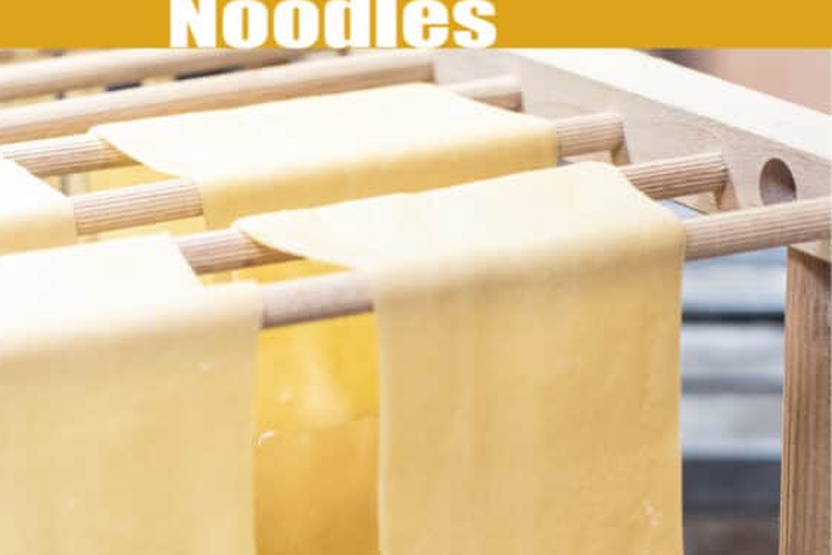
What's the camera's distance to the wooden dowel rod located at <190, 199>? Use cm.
around 103.4 centimeters
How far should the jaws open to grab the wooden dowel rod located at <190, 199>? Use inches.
around 0.4 inches
